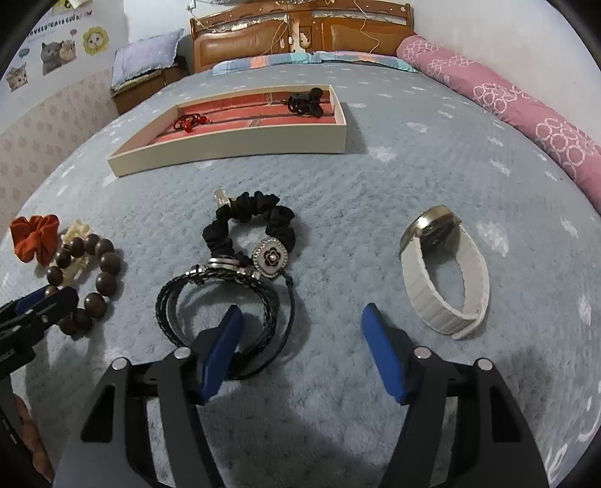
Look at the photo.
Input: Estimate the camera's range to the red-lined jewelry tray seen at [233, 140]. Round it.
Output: about 22 centimeters
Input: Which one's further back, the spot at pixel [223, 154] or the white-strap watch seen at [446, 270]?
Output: the spot at pixel [223, 154]
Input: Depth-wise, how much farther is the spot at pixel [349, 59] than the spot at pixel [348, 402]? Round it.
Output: about 96 centimeters
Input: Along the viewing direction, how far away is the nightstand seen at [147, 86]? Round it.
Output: about 117 centimeters
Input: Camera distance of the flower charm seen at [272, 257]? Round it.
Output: about 14 centimeters
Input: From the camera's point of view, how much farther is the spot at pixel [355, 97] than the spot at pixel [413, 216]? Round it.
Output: about 25 centimeters
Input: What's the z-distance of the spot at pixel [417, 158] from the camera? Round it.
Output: about 23 centimeters
